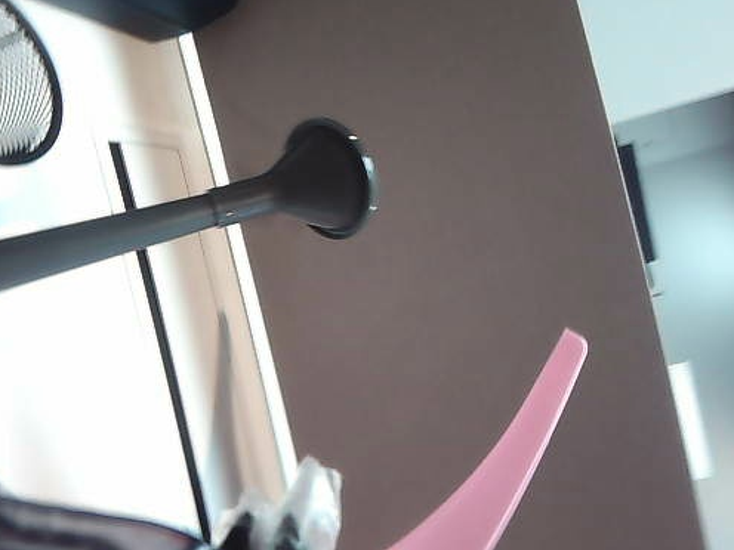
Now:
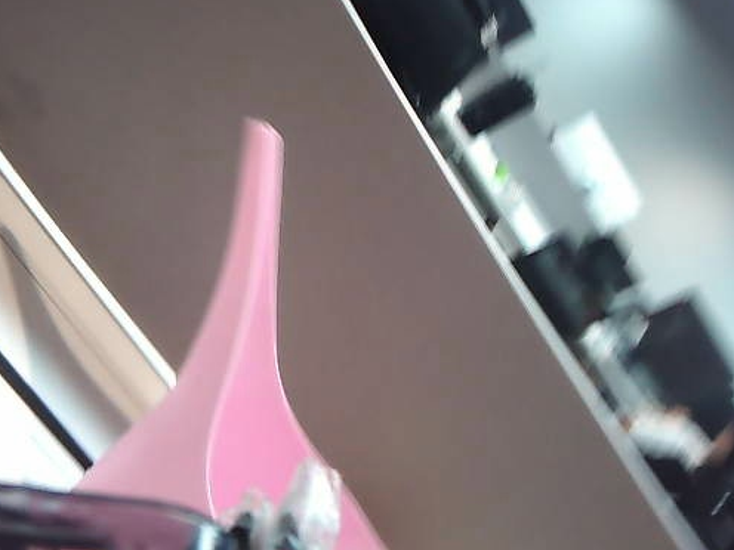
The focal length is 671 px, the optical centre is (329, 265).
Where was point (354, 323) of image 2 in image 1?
[524, 537]
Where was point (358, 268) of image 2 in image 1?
[551, 485]
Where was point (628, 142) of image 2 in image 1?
[715, 402]
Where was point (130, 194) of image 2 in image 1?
[345, 326]
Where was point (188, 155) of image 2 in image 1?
[419, 313]
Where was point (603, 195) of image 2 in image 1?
hidden
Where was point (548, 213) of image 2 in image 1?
hidden
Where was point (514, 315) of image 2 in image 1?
out of view
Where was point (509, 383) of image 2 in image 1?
out of view
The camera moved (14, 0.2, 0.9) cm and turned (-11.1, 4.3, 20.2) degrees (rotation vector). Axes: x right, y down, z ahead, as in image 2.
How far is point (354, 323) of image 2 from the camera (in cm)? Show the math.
Match in image 1: (524, 537)
Lens distortion: small
Corrected for the turn = (524, 537) rotated by (11.1, -4.3, -20.2) degrees = (518, 325)
Parallax in x = 518 - 354 = 164 px
Pixels from centre = 518 - 329 = 189 px
Depth = (focal length × move right - pixels from centre × move ahead) / parallax = (671 × 14 - 189 × 0.9) / 164 = (9394 - 170.1) / 164 = 9223.9 / 164 = 56.2 cm
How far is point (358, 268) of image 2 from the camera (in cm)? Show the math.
Match in image 1: (551, 485)
Lens distortion: small
Corrected for the turn = (551, 485) rotated by (11.1, -4.3, -20.2) degrees = (528, 272)
Parallax in x = 528 - 358 = 170 px
Pixels from centre = 528 - 329 = 199 px
Depth = (focal length × move right - pixels from centre × move ahead) / parallax = (671 × 14 - 199 × 0.9) / 170 = (9394 - 179.1) / 170 = 9214.9 / 170 = 54.2 cm
